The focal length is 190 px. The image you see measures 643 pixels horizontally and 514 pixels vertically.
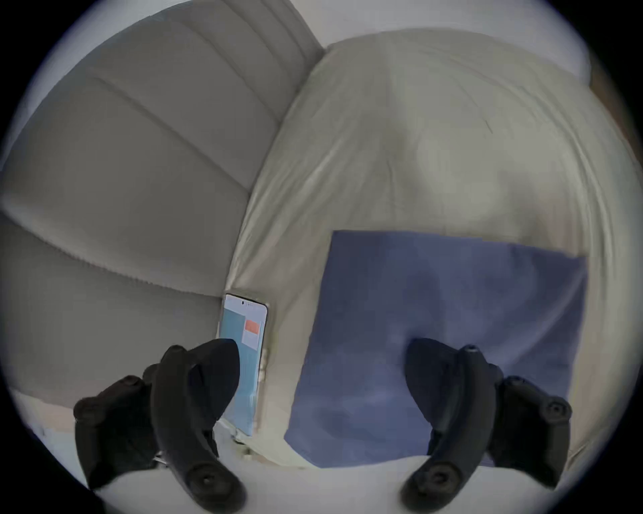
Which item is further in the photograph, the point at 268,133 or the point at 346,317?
the point at 268,133

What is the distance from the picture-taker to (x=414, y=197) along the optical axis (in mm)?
160

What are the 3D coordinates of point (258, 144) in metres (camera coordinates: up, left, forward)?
(0.183, 0.102, 0.262)

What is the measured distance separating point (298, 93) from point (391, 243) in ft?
1.379

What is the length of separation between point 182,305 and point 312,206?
187mm

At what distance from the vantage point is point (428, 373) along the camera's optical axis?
7.3 centimetres

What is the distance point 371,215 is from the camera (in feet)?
0.568

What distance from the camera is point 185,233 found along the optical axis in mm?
177

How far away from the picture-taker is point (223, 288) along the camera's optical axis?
0.228m

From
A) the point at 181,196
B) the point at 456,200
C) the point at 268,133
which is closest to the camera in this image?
the point at 456,200

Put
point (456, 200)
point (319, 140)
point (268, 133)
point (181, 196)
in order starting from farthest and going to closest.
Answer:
point (268, 133) > point (319, 140) > point (181, 196) > point (456, 200)

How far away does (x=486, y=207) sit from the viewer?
12.7 centimetres

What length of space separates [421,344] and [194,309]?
229 millimetres

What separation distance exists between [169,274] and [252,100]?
289 millimetres

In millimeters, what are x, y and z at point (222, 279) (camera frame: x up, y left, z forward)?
(-29, 130, 228)

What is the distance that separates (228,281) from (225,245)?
0.156ft

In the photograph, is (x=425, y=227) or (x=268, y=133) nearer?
(x=425, y=227)

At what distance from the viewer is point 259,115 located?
0.252 metres

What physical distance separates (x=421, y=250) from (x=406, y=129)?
15.8 centimetres

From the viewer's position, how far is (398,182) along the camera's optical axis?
0.559 feet

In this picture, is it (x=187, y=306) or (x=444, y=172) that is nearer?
(x=444, y=172)

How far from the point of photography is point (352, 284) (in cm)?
15.1

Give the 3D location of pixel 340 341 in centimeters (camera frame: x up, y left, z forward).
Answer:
(-6.5, -1.4, 13.9)
